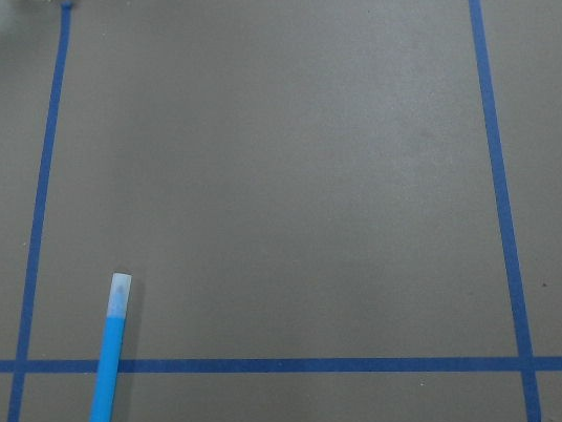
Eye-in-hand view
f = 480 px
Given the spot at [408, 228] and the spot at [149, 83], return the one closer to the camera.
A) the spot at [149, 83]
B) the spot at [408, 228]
B) the spot at [408, 228]
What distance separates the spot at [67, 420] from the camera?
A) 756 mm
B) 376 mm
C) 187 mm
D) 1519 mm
B) 376 mm
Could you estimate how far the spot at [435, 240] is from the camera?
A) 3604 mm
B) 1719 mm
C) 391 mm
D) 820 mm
C) 391 mm
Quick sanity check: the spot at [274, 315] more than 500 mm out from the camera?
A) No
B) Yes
A) No
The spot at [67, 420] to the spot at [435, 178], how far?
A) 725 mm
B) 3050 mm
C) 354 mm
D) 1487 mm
C) 354 mm
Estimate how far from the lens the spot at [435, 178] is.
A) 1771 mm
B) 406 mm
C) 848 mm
B) 406 mm
